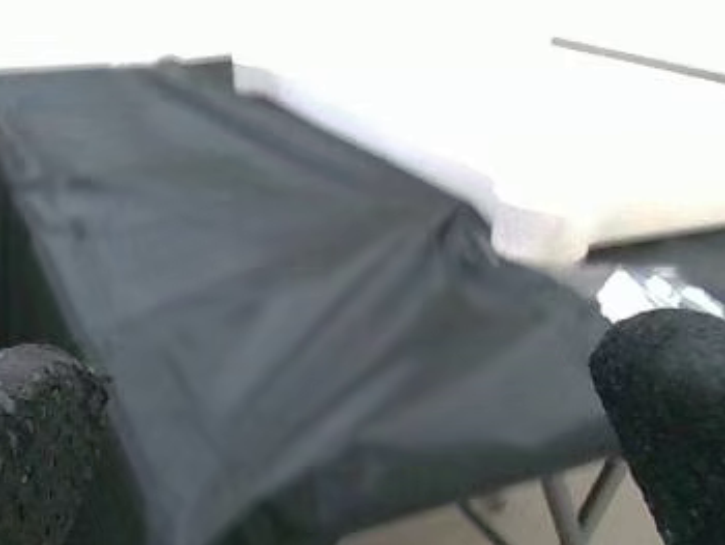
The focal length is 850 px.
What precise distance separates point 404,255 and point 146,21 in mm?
645

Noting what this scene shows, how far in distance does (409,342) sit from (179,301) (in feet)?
0.350

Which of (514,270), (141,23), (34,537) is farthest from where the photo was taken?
(141,23)

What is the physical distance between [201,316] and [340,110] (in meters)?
0.355

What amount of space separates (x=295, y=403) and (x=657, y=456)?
0.224 meters

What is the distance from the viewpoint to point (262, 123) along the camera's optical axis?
69.2 cm

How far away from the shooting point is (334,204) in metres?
0.506

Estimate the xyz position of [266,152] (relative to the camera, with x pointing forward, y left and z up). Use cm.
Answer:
(61.0, 6.9, 8.5)

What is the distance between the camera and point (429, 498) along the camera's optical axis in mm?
285

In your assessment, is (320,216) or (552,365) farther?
(320,216)

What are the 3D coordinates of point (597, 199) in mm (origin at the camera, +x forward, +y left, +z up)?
(446, -120, 36)

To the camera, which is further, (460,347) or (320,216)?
(320,216)

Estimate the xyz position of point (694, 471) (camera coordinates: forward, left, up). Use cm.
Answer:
(8.4, -3.2, -1.9)

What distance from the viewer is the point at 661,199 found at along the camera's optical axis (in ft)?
1.549

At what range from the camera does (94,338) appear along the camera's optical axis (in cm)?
35.1

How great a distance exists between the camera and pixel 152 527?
0.264 metres

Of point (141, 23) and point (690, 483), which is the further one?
point (141, 23)

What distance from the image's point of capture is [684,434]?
8.7 cm

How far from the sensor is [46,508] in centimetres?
8.2

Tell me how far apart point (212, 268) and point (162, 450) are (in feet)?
0.479

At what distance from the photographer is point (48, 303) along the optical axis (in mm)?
423

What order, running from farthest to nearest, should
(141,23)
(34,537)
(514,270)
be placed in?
(141,23) > (514,270) > (34,537)

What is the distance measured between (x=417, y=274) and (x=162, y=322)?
0.417 ft
